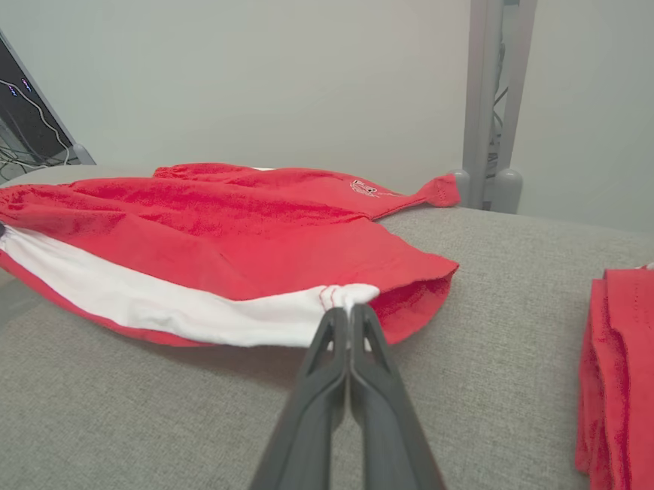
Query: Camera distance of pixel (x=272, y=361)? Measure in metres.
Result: 0.205
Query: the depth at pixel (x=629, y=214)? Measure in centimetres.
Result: 48.2
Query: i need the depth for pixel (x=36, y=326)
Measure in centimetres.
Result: 28.6
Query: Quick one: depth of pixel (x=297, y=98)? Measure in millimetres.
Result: 625
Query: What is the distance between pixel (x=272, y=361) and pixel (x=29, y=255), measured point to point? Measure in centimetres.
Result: 18.2
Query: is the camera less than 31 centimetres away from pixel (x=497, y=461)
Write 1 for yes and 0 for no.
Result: 1
